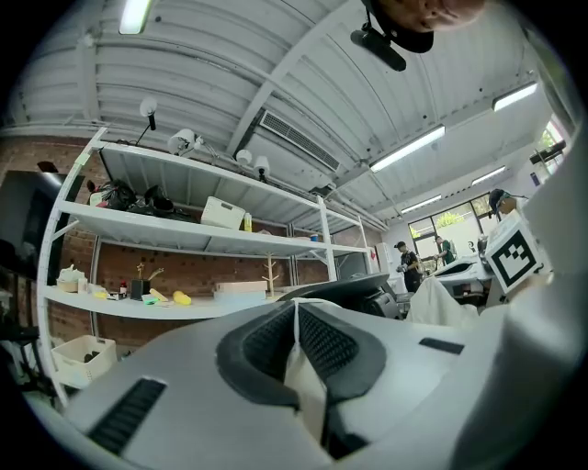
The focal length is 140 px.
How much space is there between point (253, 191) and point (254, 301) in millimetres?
805

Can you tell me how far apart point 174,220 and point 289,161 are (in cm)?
146.2

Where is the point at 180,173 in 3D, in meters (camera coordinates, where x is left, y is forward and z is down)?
(0.776, 0.753, -0.419)

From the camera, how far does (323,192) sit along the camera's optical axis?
242.8 centimetres

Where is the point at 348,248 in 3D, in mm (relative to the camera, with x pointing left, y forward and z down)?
(-648, 1565, 161)

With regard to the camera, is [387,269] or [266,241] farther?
[387,269]

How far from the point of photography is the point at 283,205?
4.332 ft

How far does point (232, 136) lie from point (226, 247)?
1.238 meters

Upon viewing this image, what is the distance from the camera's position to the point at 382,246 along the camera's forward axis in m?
3.871

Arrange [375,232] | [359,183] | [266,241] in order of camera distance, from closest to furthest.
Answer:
[266,241] → [359,183] → [375,232]

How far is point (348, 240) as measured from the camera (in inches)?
114.90

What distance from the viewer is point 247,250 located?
1.177 m

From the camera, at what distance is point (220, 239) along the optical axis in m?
0.853

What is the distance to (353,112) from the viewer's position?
1.257 meters

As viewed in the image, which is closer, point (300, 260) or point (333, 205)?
point (300, 260)

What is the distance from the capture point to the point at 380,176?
7.872 ft

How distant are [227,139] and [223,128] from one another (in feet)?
0.585

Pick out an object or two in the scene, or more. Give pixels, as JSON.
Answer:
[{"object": "cloth", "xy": [303, 375]}, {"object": "chair", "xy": [355, 290]}]
